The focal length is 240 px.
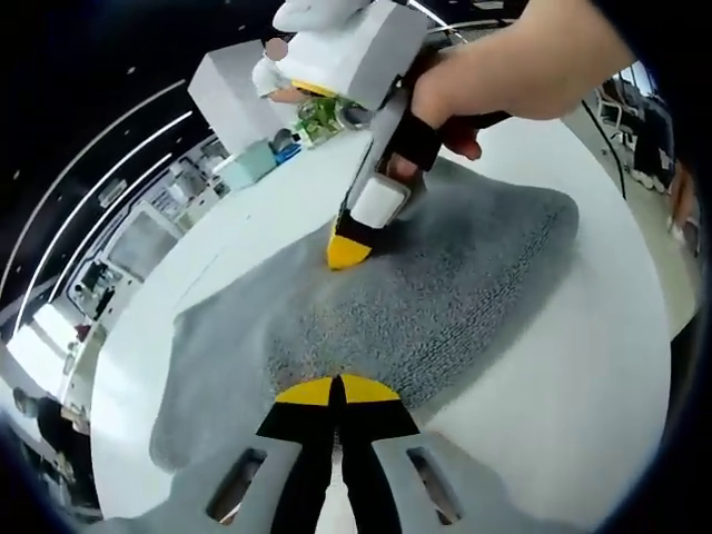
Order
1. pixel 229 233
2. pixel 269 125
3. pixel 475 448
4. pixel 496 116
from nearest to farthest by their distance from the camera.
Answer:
pixel 475 448, pixel 496 116, pixel 229 233, pixel 269 125

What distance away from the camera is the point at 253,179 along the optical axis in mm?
740

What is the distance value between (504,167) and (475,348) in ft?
0.684

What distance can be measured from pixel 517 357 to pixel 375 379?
7.3 centimetres

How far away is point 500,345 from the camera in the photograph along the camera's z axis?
9.3 centimetres

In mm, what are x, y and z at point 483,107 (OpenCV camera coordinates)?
(62, -72, 72)

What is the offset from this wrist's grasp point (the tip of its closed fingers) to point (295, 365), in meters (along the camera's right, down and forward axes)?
(-0.027, 0.007, 0.008)

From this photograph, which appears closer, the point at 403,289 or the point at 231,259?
the point at 403,289

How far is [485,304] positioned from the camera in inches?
4.23

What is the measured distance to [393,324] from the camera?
126 mm

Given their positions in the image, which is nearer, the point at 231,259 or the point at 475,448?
the point at 475,448

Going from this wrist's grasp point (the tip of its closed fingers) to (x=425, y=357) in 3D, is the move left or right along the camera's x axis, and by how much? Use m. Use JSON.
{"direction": "right", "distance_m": 0.042}

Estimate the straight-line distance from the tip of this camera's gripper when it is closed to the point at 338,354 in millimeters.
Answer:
4

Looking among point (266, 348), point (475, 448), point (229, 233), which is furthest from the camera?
point (229, 233)

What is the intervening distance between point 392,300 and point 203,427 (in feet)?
0.551

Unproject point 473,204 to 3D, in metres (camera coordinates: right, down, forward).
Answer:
(0.099, -0.051, 0.158)

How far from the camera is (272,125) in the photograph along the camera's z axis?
275.3cm

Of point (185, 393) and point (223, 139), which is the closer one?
point (185, 393)

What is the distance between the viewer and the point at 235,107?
239.5 centimetres

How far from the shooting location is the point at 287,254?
235mm

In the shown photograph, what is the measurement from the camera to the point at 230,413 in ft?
0.408

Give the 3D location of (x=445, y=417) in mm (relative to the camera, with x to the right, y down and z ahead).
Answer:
(45, 66, 83)

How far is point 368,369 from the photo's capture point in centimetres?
11.3

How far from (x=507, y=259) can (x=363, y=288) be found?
9.5cm

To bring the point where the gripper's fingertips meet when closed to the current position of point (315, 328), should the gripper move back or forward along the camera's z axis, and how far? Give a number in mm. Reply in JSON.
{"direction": "forward", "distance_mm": 23}

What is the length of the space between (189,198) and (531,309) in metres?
3.242

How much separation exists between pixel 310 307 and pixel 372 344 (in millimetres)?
56
